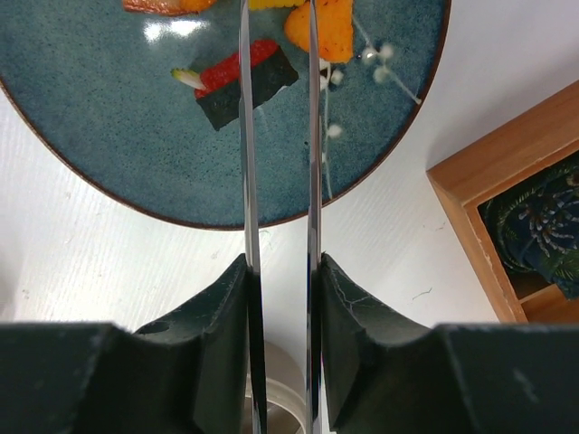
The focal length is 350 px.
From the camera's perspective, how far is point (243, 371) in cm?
9.8

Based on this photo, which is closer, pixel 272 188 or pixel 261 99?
pixel 261 99

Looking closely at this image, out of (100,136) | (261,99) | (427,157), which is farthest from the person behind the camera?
(427,157)

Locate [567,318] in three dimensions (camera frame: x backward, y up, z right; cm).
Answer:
(-27.5, -7.9, 21.9)

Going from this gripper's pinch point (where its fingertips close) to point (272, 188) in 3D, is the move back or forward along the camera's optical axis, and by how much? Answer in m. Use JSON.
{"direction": "forward", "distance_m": 0.055}

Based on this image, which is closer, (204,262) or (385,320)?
(385,320)

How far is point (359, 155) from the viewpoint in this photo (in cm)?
19.4

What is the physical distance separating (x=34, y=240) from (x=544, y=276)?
1.033 feet

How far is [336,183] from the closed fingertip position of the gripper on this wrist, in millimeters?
68

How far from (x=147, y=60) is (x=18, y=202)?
5.02 inches

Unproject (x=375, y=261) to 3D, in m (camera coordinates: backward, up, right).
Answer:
(-0.257, -0.032, 0.063)

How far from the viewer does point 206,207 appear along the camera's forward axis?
20.4 cm

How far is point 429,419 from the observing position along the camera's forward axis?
0.037 metres

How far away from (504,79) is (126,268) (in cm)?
26.9

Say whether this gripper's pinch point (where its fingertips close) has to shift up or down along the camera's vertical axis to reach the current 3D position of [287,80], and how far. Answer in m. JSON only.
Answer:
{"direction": "up", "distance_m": 0.081}

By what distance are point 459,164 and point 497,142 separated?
0.024 m

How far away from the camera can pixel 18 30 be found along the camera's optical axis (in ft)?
0.527

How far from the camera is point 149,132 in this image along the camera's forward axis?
7.61 inches

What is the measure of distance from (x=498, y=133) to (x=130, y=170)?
216 mm

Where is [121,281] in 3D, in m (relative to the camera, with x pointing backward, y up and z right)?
(-0.252, -0.046, -0.120)

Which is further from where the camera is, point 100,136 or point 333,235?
point 333,235

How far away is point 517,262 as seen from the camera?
8.31 inches

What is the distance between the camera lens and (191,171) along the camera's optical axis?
20.2cm

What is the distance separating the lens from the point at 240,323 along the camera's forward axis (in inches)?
3.42

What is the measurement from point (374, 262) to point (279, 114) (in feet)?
0.423

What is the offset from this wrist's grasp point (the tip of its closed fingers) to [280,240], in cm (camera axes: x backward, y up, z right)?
(-9.4, 0.2, -0.5)

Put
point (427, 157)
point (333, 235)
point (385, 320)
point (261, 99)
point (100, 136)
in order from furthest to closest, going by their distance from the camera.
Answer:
1. point (333, 235)
2. point (427, 157)
3. point (100, 136)
4. point (261, 99)
5. point (385, 320)
